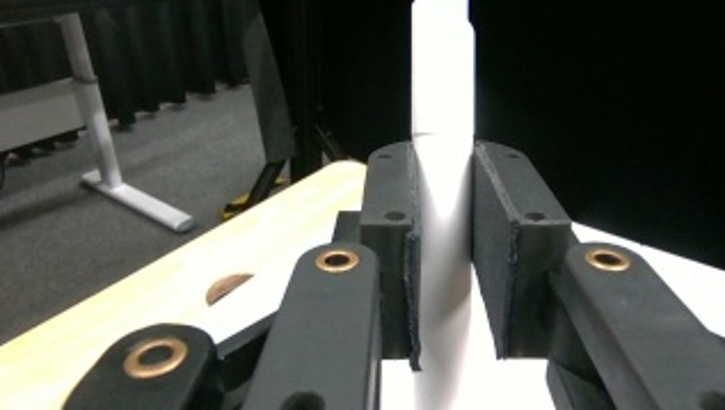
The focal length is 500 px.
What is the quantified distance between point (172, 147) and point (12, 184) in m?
0.549

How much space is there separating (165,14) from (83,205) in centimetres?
98.2

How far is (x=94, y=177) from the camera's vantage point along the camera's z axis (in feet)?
5.978

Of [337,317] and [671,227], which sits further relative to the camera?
[671,227]

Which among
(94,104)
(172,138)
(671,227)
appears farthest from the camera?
(172,138)

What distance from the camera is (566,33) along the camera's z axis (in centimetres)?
66.5

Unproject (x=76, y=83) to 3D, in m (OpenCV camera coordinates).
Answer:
(-0.843, -0.360, 1.550)

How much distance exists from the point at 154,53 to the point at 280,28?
119.6cm

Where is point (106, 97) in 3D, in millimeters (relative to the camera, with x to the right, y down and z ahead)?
(-1062, -449, 2170)

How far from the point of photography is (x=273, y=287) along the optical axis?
0.391 metres

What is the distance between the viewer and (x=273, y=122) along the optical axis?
1.510m

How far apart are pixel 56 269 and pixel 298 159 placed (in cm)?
73.2

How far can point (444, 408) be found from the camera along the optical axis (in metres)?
0.123

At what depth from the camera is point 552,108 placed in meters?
0.710

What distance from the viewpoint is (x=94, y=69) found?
2.090 meters

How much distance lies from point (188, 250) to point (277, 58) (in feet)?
3.435

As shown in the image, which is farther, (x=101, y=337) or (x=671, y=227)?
(x=671, y=227)

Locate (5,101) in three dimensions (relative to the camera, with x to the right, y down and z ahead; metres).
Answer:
(-0.981, -0.285, 1.460)

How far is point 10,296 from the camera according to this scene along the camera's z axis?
1.353m

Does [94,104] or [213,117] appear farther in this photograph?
[213,117]

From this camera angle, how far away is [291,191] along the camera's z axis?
1.816 ft

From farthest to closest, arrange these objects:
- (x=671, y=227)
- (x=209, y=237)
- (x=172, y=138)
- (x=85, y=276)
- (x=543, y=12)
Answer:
(x=172, y=138) > (x=85, y=276) > (x=543, y=12) > (x=671, y=227) > (x=209, y=237)

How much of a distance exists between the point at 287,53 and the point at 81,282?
2.715ft
